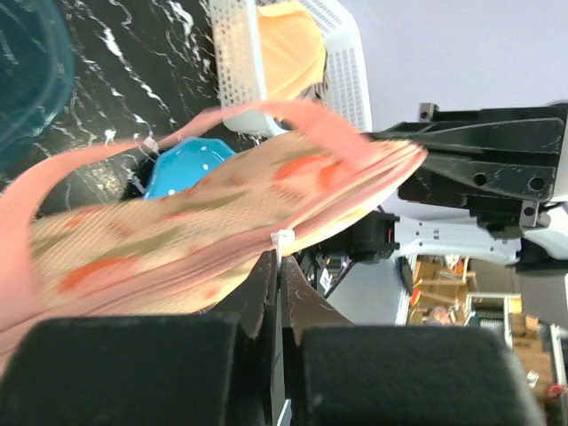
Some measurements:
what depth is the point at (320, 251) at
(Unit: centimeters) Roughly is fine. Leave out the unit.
65
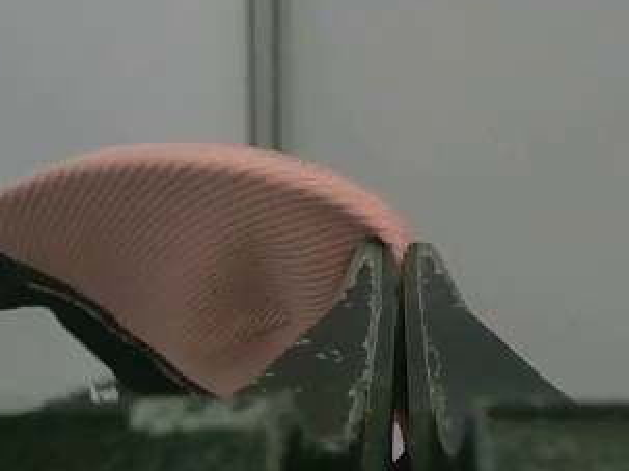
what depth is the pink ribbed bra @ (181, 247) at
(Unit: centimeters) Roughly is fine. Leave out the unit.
15
